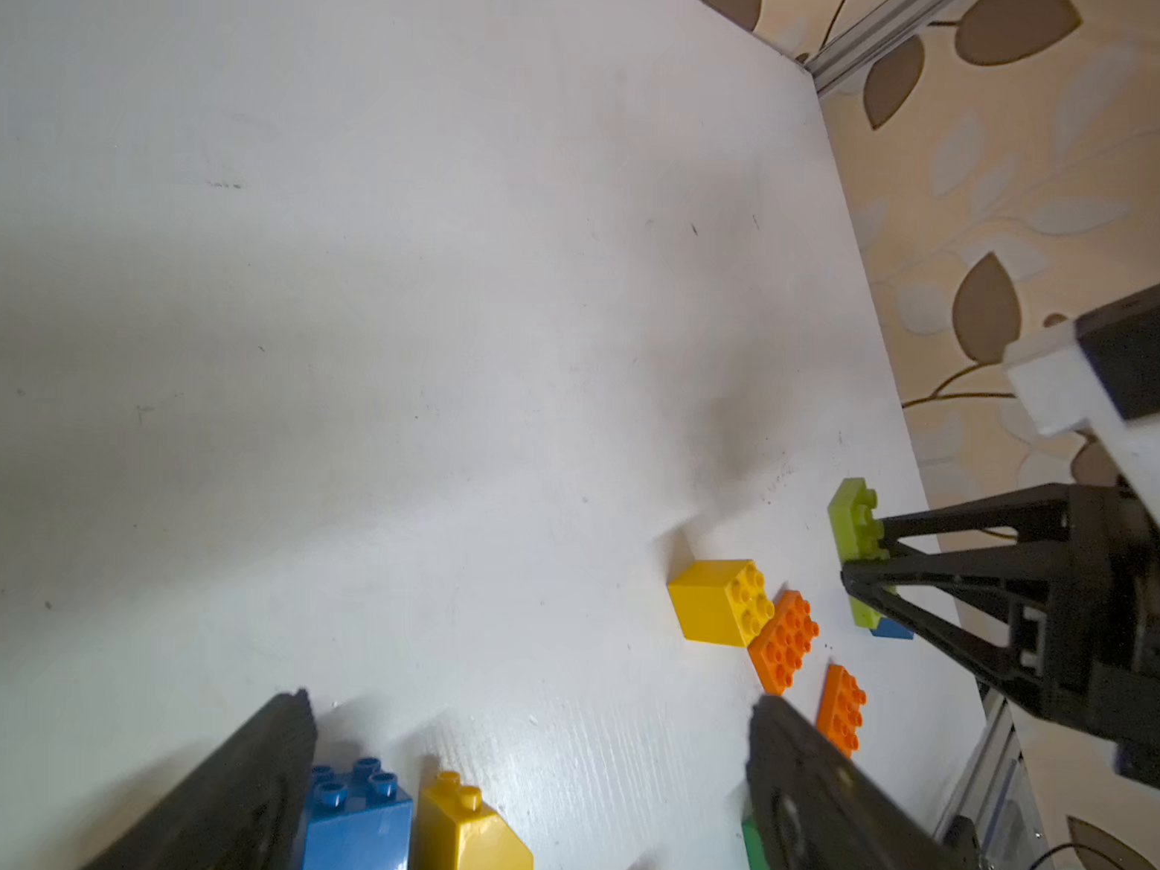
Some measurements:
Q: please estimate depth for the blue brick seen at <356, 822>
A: 14.4 cm
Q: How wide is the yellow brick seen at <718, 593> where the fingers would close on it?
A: 5.4 cm
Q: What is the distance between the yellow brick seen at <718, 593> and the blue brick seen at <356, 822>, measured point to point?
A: 19.3 cm
